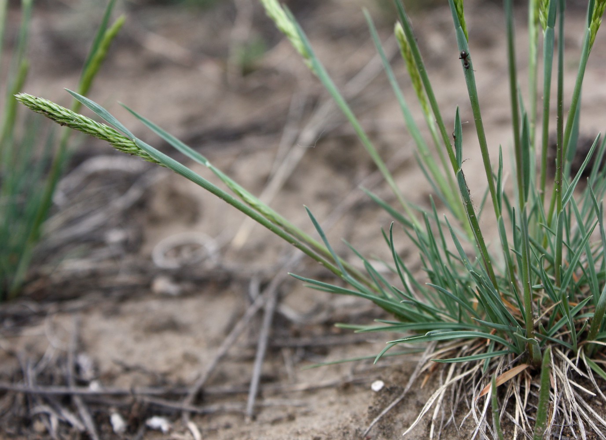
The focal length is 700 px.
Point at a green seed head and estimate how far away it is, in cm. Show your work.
Pixel: (83, 125)
Edge pixels: (16, 94), (160, 163)
Span in the image = √((160 − 16)² + (163 − 94)²) = 160 px
Actual span ≈ 4.3 cm
Depth = focal length × actual span ÷ span in the image = 700 × 4.3 ÷ 160 = 18.8 cm
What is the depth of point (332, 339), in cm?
27.9
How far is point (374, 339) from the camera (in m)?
0.263
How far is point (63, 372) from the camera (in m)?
0.278
